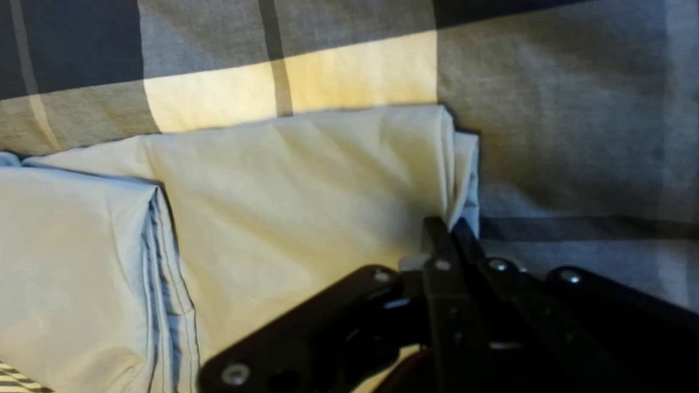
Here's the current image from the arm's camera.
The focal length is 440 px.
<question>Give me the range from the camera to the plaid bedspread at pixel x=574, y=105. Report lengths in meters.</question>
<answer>Approximately 0.147 m</answer>
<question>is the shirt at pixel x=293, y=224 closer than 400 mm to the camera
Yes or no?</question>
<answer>Yes</answer>
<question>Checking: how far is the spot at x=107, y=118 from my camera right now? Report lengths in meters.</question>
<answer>Approximately 0.247 m</answer>
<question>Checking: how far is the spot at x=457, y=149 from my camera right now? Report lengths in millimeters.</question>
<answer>Approximately 164 mm</answer>
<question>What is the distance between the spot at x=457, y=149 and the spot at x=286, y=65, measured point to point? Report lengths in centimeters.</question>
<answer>Approximately 9.0 cm</answer>
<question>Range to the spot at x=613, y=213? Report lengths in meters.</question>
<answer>Approximately 0.152 m</answer>
